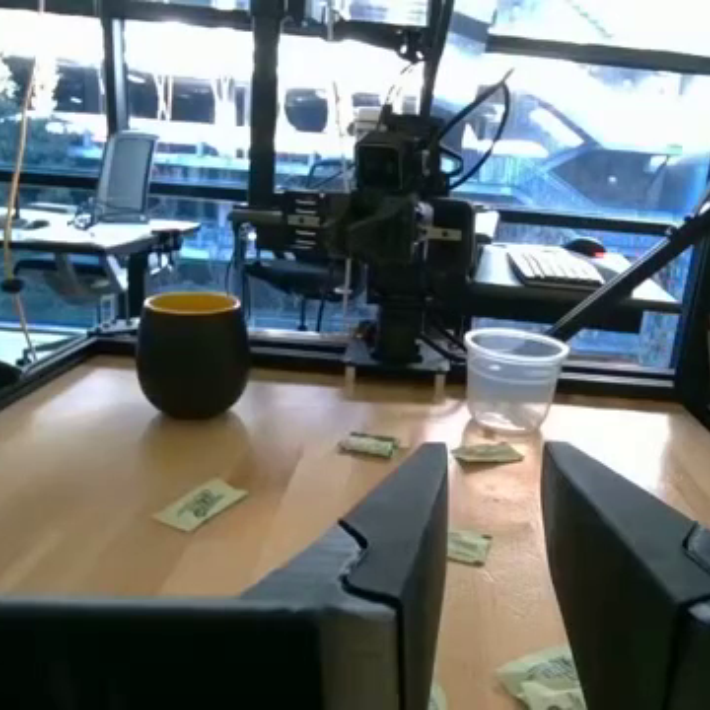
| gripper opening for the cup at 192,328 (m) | 0.10 |
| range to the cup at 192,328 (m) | 0.57 |
